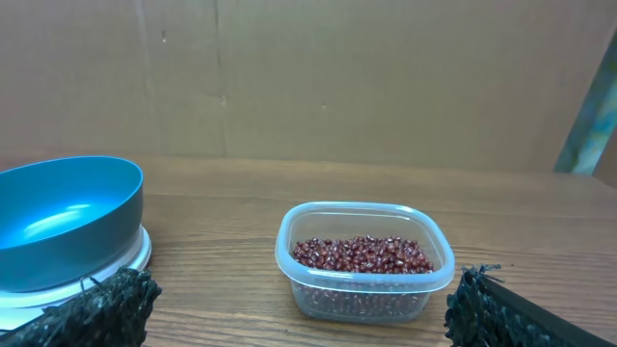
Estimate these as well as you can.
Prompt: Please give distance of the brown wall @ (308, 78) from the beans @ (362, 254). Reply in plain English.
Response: roughly 14.5 in

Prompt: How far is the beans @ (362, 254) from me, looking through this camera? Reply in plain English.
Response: Its depth is about 12.2 in.

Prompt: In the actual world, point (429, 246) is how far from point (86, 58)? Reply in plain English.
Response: About 25.9 in.

